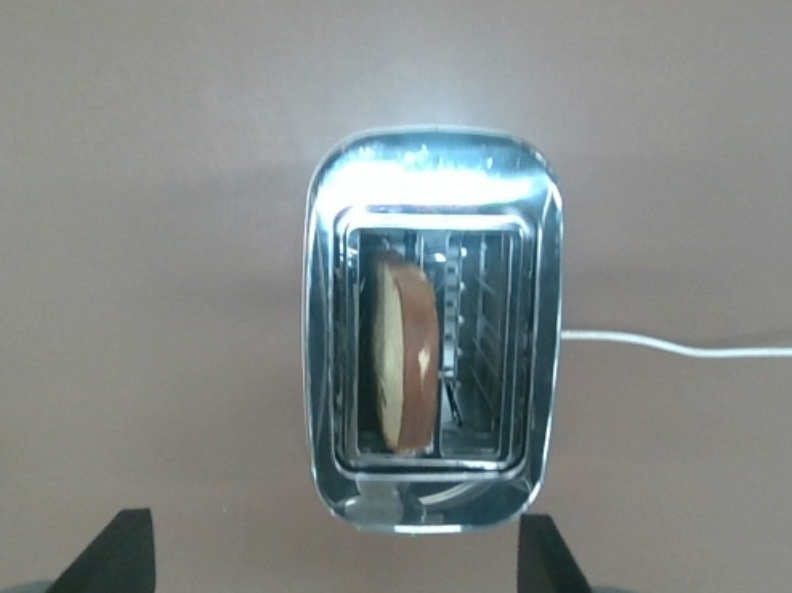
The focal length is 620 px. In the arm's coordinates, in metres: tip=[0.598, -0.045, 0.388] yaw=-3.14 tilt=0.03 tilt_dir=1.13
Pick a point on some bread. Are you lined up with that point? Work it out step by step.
Bread: at (403, 361)
Going straight down, the gripper lands at: (368, 346)
Gap right in the picture ≈ 0.020 m
Gap up in the picture ≈ 0.006 m (measured in the arm's xy plane; from this camera angle, the point appears below the landing spot)
Picture right, in the arm's axes = (cos(yaw), sin(yaw)) = (cos(-3.14), sin(-3.14)) = (-1.000, -0.002)
Picture up, in the arm's axes = (-sin(yaw), cos(yaw)) = (0.002, -1.000)
Move = gap right × picture right + gap up × picture up = 0.020 × (-1.000, -0.002) + 0.006 × (0.002, -1.000) = (-0.020, -0.006) m
New position = tip + move = (0.598, -0.045) + (-0.020, -0.006) = (0.578, -0.051) m
Distance to move = √((-0.020)² + (-0.006)²) = 0.021 m
Lined up (within 0.02 m)? 0.021 ≥ 0.02, so no
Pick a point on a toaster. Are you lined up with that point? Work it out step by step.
Toaster: at (417, 499)
Going straight down, the gripper lands at: (368, 346)
Gap right in the picture ≈ 0.029 m
Gap up in the picture ≈ -0.094 m
Picture right, in the arm's axes = (cos(yaw), sin(yaw)) = (cos(-3.14), sin(-3.14)) = (-1.000, -0.002)
Picture up, in the arm's axes = (-sin(yaw), cos(yaw)) = (0.002, -1.000)
Move = gap right × picture right + gap up × picture up = 0.029 × (-1.000, -0.002) + (-0.094) × (0.002, -1.000) = (-0.029, 0.094) m
New position = tip + move = (0.598, -0.045) + (-0.029, 0.094) = (0.569, 0.049) m
Distance to move = √((-0.029)² + 0.094²) = 0.098 m
Lined up (within 0.02 m)? 0.098 ≥ 0.02, so no
